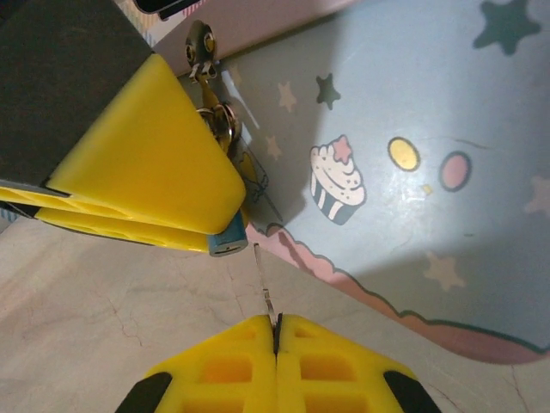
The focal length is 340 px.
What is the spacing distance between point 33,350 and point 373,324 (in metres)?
0.29

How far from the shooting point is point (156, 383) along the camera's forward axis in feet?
0.20

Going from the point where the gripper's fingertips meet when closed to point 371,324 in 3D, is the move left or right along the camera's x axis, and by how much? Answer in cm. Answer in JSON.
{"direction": "right", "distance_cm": 4.5}

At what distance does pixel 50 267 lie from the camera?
37.2cm

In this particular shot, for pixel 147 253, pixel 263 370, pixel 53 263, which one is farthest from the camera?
pixel 53 263

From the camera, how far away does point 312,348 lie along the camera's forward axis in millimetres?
72

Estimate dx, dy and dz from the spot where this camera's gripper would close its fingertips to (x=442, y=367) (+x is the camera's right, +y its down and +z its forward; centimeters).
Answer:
(6.6, 2.8, 3.8)

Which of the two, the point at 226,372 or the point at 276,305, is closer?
the point at 226,372

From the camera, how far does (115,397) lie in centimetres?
20.5

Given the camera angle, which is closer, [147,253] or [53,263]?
[147,253]

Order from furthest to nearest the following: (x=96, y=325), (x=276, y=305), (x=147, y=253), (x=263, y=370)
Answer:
(x=147, y=253), (x=96, y=325), (x=276, y=305), (x=263, y=370)

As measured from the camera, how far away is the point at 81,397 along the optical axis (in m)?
0.22

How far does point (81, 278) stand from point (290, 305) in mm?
236

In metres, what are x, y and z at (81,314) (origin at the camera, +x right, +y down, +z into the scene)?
(-0.159, 0.090, 0.281)

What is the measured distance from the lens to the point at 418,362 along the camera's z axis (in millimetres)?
136

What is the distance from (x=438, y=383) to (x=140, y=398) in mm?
118

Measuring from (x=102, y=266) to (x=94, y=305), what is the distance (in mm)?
46

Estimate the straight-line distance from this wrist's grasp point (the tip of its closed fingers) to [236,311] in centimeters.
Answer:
11.4

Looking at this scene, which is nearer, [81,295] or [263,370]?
[263,370]

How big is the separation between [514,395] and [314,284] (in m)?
0.09

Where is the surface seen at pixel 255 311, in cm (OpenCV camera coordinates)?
(-0.9, 5.9, 19.4)

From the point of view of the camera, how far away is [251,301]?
0.655 feet

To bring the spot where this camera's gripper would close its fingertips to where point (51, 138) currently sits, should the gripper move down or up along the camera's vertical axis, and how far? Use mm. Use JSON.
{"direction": "up", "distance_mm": 47}

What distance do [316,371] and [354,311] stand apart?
96 millimetres

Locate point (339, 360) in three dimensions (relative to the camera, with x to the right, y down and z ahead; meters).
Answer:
(0.015, 0.032, 0.071)

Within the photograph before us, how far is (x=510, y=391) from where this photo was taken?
117 mm

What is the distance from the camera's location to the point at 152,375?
0.208 ft
